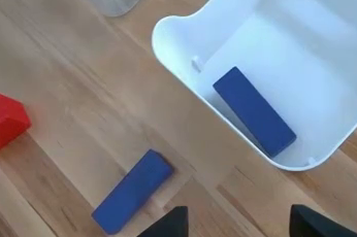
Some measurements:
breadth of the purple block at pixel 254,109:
2.5 centimetres
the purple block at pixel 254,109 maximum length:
7.7 centimetres
